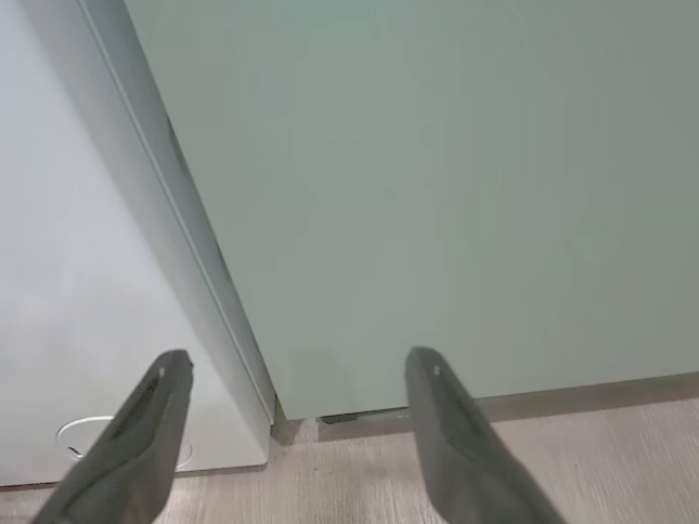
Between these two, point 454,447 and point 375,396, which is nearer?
point 454,447

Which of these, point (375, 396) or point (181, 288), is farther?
point (375, 396)

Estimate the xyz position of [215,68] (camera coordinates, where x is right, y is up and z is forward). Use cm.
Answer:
(-6.0, 8.6, 24.2)

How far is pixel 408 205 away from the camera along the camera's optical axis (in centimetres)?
30.3

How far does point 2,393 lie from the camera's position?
1.223 ft

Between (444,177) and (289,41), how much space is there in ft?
0.350

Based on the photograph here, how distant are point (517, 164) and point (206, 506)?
1.386 feet

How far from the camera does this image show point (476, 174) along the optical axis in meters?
0.294

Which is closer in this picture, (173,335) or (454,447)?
(454,447)

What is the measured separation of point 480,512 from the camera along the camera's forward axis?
69mm

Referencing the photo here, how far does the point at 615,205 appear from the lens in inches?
12.52

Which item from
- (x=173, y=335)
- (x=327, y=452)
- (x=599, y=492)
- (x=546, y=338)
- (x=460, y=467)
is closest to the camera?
(x=460, y=467)

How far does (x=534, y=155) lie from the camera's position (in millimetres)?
290

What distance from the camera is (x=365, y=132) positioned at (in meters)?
0.271

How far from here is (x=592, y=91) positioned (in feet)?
0.881

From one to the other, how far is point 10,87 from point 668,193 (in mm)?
338

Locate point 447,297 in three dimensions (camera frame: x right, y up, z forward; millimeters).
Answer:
(64, -24, 357)

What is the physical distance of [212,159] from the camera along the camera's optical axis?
27.2 cm

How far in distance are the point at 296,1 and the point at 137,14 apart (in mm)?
66

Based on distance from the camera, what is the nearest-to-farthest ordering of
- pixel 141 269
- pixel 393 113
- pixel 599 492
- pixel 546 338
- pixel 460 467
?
pixel 460 467, pixel 393 113, pixel 141 269, pixel 546 338, pixel 599 492

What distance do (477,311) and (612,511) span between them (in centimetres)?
24.7

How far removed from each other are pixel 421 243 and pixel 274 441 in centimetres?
31.8

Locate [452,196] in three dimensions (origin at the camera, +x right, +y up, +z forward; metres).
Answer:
(0.056, 0.035, 0.302)
